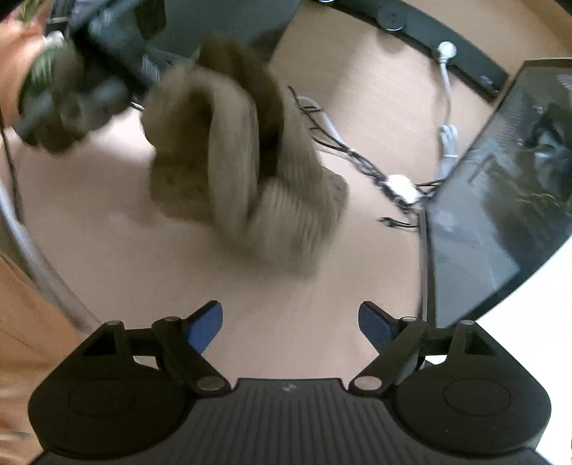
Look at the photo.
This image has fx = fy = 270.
Between the black bar at (x=429, y=39) and point (x=286, y=275), what's closest to the camera?
point (x=286, y=275)

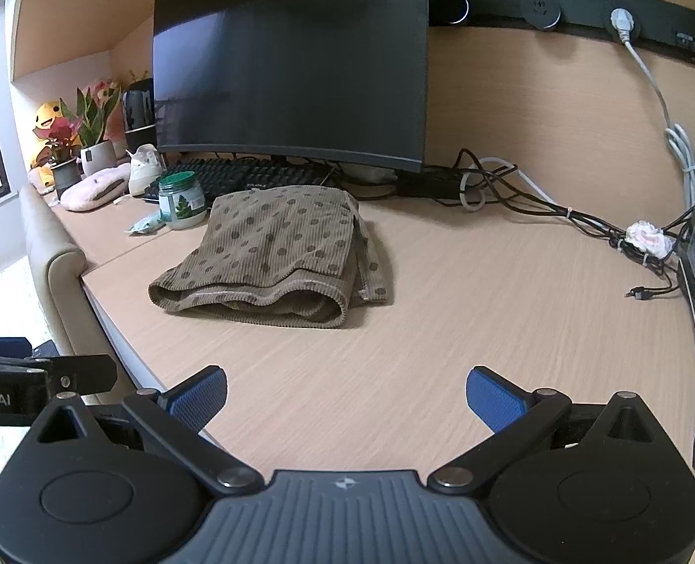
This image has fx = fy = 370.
Between point (x=483, y=192) and the desk at (x=465, y=323), what's closest to the camera?
the desk at (x=465, y=323)

